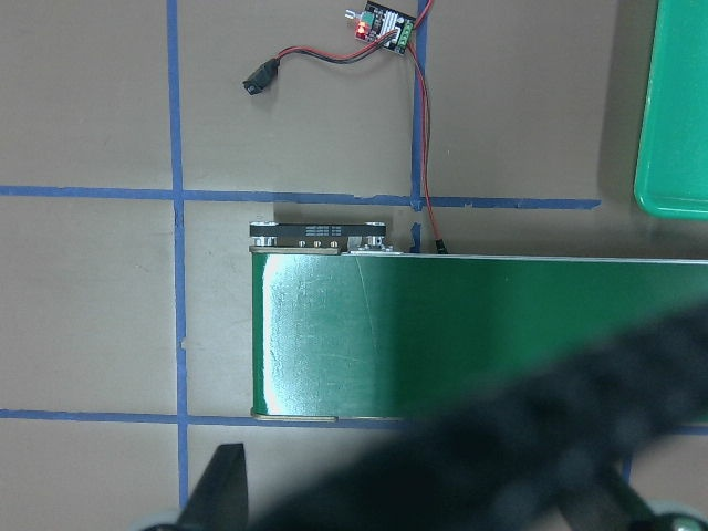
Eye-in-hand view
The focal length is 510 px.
Quick one: the point at x=410, y=482 nearer the lens than the point at x=11, y=27? True or false? -> True.
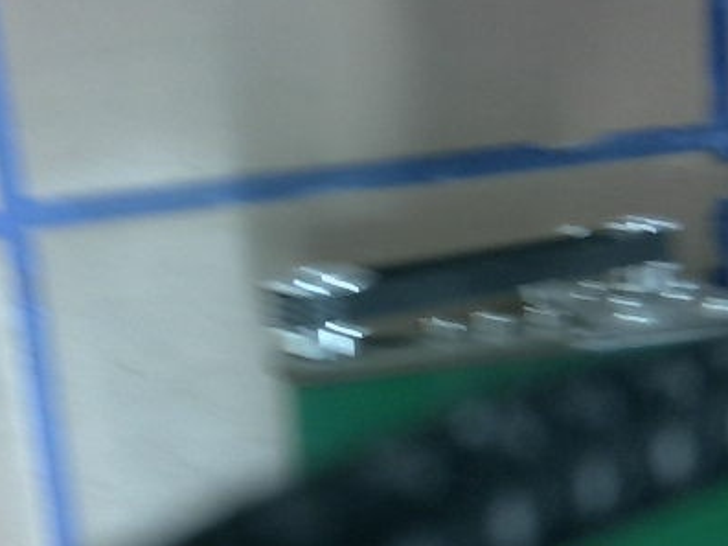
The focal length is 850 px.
Quick one: the point at x=280, y=236 nearer the lens than the point at x=651, y=537? True or false? -> False.
